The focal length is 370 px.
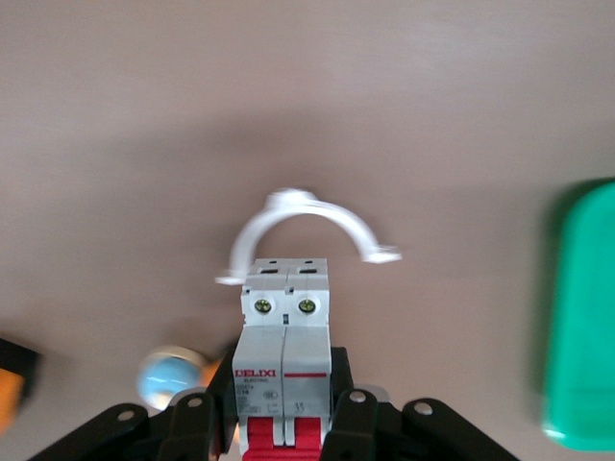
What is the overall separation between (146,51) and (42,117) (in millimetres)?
110

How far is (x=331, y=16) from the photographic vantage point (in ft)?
0.88

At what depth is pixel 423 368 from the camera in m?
0.37

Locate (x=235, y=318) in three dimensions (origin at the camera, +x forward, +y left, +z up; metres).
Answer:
(0.365, 0.073, -0.085)

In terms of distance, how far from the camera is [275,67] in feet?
0.93

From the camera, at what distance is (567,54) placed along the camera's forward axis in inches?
10.46

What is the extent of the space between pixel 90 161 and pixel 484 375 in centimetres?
42.0

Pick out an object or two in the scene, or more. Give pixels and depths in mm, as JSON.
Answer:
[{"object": "breaker", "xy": [284, 357], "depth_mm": 135}]

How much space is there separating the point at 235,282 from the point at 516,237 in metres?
0.25

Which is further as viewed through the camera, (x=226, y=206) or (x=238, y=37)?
(x=226, y=206)

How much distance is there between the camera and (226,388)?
12.7 cm

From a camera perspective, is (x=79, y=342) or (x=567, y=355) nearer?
(x=567, y=355)

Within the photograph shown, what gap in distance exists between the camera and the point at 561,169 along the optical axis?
0.29 metres

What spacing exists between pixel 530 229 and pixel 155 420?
0.31m

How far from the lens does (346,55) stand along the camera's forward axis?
276 millimetres

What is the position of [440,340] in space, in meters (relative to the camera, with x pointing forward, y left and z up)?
(0.357, -0.126, -0.105)

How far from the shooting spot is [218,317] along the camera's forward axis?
14.41 inches

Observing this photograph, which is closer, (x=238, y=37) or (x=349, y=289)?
(x=238, y=37)
